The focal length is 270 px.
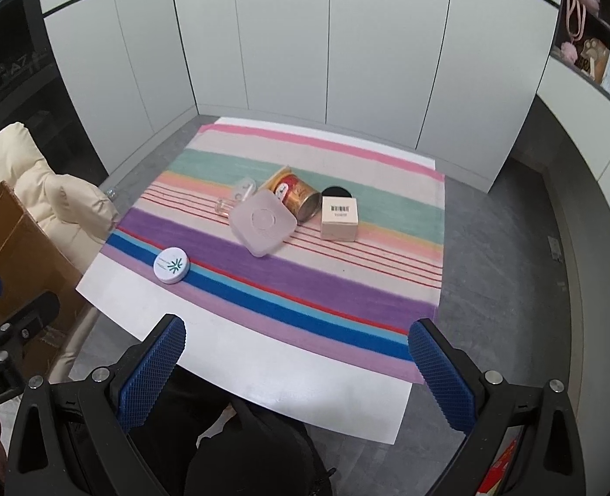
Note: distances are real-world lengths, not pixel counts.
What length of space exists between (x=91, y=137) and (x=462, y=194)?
1.800 meters

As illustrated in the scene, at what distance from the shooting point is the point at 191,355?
0.302 meters

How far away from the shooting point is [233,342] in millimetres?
314

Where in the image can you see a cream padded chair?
(55, 193)

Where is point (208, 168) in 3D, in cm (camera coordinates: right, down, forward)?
(-19.4, -16.0, 49.9)

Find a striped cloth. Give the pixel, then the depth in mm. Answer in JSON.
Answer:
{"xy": [381, 280], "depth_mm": 363}

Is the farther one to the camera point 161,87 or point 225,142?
point 161,87

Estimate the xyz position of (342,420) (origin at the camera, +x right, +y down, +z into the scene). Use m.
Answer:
(0.045, 0.200, 0.261)

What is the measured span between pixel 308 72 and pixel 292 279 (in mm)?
1093

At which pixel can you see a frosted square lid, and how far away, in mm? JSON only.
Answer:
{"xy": [262, 222], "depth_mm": 377}

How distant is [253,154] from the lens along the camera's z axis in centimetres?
52.0

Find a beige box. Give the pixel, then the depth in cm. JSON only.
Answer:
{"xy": [338, 217], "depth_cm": 36.8}

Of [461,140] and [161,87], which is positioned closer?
[461,140]

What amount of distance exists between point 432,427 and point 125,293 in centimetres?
86.1

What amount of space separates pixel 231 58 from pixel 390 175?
3.891ft

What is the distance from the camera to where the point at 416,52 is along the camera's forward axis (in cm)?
77.6

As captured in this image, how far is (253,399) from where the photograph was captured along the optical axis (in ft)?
0.903

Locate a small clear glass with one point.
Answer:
(231,202)

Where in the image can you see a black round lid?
(336,193)

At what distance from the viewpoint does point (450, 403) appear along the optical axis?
6.8 cm

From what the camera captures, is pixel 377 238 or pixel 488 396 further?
pixel 377 238

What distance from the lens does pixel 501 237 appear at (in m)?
0.967

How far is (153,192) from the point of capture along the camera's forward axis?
1.517 ft
